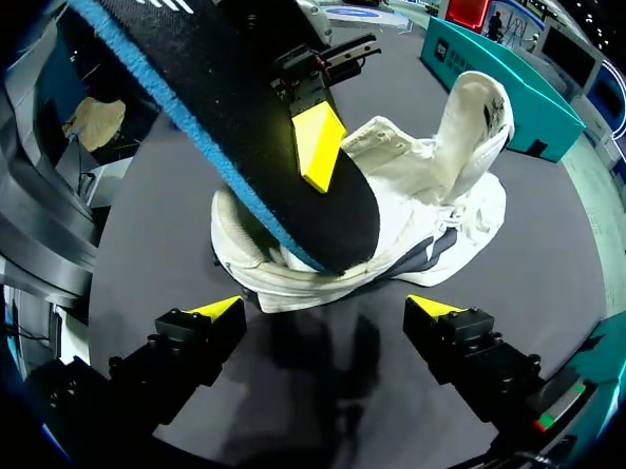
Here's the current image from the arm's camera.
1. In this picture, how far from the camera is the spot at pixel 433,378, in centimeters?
Roughly 16 centimeters.
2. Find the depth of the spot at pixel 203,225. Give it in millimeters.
Roughly 229 millimeters.
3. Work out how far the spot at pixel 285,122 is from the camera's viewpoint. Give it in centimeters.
9 centimeters or so.
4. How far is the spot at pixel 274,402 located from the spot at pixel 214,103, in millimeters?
~216 millimeters
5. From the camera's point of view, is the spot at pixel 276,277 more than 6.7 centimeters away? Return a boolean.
true
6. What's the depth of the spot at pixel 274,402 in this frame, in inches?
I'd estimate 6 inches.
